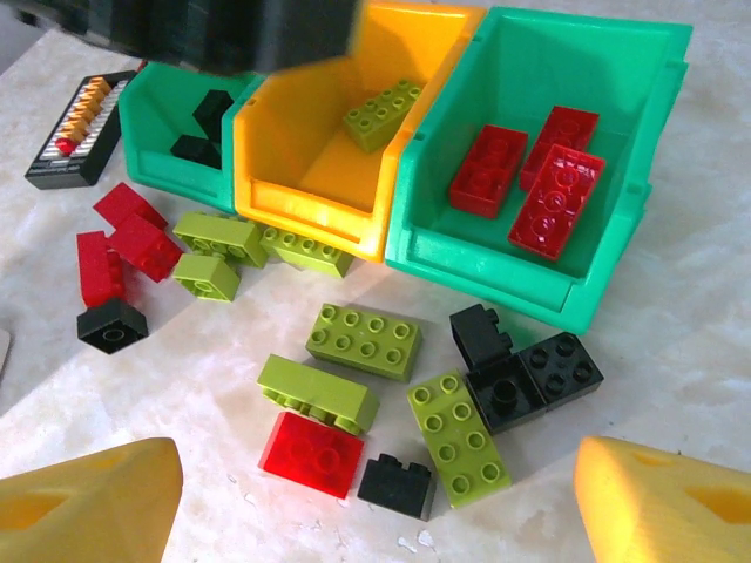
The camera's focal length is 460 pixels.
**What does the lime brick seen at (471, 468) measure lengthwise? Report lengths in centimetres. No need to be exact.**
About 6 centimetres.

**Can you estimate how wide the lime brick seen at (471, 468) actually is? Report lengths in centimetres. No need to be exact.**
About 3 centimetres.

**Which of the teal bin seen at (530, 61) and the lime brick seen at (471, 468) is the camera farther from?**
The teal bin.

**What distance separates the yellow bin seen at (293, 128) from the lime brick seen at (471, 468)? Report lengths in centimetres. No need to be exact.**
About 26 centimetres.

